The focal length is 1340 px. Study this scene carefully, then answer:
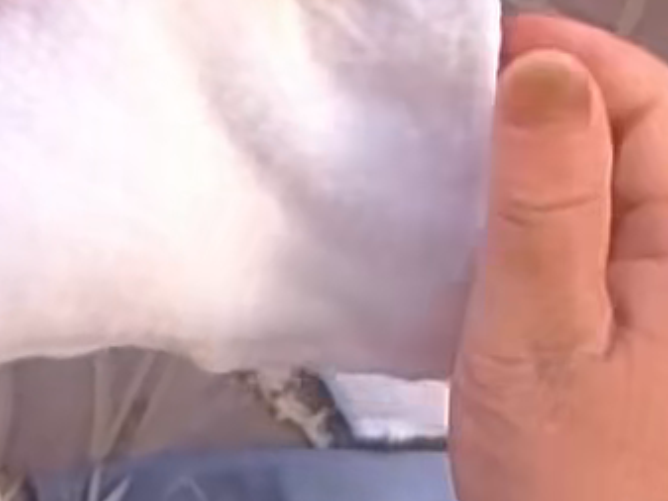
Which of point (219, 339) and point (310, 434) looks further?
point (310, 434)

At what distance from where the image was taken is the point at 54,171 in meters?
0.255

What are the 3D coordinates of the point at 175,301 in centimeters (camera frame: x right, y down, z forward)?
(-3.2, 1.0, 27.1)

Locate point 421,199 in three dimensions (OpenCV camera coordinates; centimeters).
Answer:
(1.6, -1.0, 26.2)

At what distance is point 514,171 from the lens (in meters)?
0.232

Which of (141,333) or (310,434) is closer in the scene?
(141,333)

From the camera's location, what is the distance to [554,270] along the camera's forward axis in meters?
0.233

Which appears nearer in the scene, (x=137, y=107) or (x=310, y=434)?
(x=137, y=107)

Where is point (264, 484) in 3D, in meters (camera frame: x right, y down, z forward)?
(-0.035, 0.112, 0.655)

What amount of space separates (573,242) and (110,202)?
0.290ft

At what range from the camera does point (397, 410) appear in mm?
647

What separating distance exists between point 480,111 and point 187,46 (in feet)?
0.187

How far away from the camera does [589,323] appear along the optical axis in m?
0.233

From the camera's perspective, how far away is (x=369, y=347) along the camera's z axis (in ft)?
0.938

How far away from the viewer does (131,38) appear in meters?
0.252

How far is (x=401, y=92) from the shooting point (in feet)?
0.837

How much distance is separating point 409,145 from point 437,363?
5.4cm

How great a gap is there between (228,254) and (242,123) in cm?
2.7

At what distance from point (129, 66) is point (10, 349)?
0.212ft

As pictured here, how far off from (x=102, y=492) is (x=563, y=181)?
0.465 m

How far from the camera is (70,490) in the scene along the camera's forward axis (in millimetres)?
650
